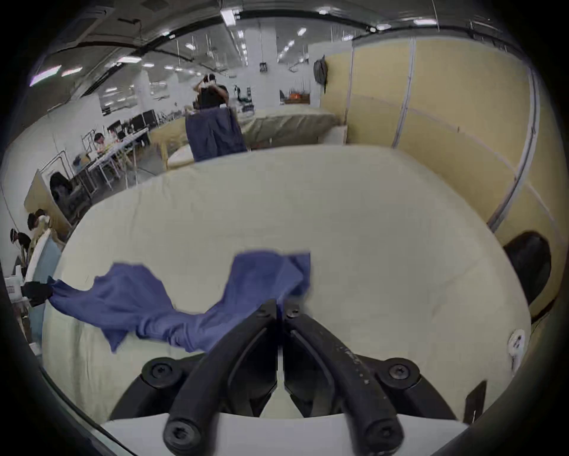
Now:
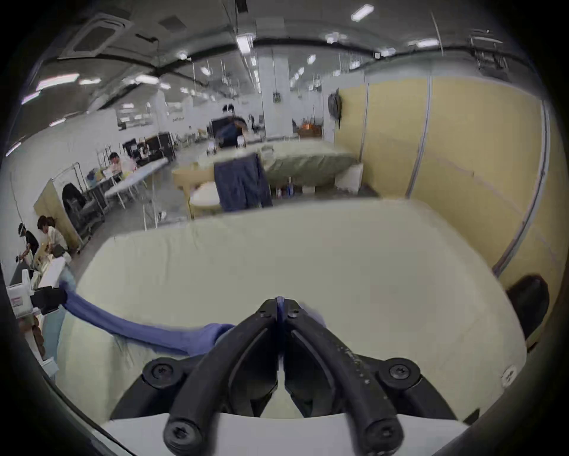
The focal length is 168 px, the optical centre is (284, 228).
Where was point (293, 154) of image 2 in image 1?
[273, 115]
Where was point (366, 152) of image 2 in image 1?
[350, 115]
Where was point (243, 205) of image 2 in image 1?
[215, 154]
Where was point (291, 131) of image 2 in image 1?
[278, 100]
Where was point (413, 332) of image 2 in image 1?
[389, 258]
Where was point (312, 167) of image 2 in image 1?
[293, 127]
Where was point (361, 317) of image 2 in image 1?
[320, 236]
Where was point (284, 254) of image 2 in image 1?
[244, 183]
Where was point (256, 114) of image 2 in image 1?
[243, 86]
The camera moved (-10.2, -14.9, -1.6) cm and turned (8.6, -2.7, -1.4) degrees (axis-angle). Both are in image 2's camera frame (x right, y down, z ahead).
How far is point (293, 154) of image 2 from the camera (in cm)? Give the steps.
Same point in image 1: (273, 115)
Lens distortion: too large to triangulate
Estimated depth ≈ 159.7 cm
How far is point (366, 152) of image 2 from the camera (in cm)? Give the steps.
Same point in image 1: (350, 115)
Lens distortion: too large to triangulate
Estimated depth ≈ 180.2 cm
